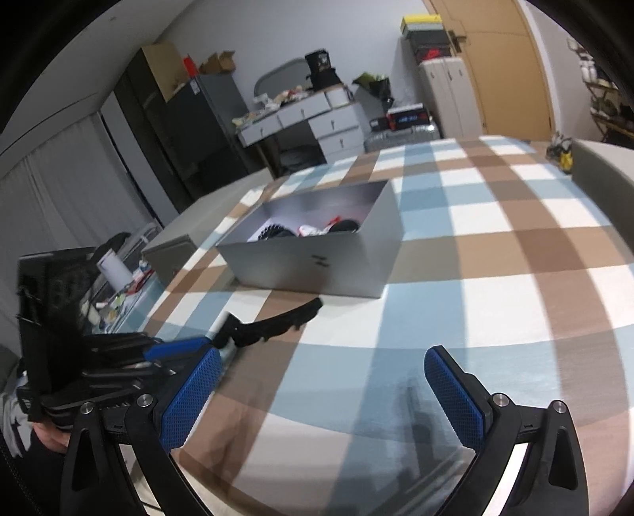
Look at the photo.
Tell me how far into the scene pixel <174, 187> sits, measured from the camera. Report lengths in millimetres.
The camera is 2264 millimetres from pixel <174, 187>.
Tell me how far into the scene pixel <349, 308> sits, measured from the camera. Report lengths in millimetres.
The camera is 201 millimetres from pixel <349, 308>.
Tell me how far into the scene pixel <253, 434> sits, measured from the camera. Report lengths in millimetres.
The camera is 140 millimetres from pixel <253, 434>.
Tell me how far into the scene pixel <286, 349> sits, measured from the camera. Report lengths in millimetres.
The camera is 191 millimetres from pixel <286, 349>.
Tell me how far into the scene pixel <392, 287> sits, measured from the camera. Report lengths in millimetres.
The camera is 199 millimetres from pixel <392, 287>.
